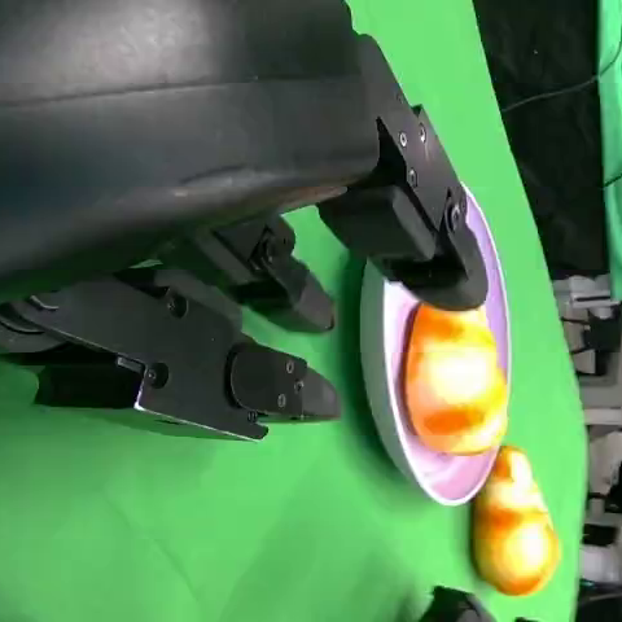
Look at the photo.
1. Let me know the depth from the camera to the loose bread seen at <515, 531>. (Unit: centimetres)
About 34.6 cm from the camera.
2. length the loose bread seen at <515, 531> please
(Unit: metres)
My estimate is 0.100 m.
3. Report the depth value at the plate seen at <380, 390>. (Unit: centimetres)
Looks like 23.1 cm.
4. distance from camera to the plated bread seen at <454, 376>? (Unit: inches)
I'd estimate 10.7 in.
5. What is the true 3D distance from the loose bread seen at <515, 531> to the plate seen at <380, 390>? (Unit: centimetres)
It comes to 18.5 cm.
